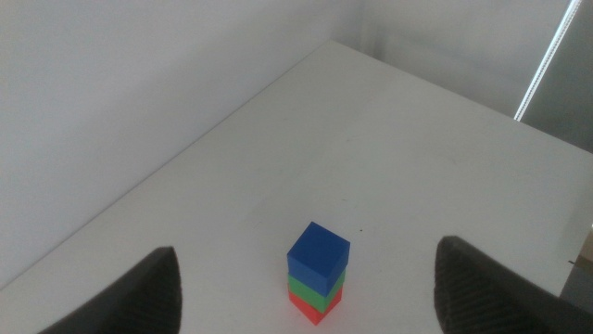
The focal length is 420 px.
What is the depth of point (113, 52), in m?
0.551
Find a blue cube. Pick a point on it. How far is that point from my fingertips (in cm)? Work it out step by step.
Where the fingertips would meet: at (314, 270), depth ≈ 11.9 cm
Blue cube: at (320, 250), depth ≈ 45.5 cm
Forward = object depth − fingertip depth = 45.5 − 11.9 = 33.6 cm
Right of the fingertips ≈ 1.7 cm
Down from the fingertips ≈ 6.0 cm
Straight-line distance = √(forward² + right² + down²) = √(33.6² + 1.7² + 6.0²) = 34.2 cm
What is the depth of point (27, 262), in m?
0.604
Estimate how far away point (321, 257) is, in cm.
44.9
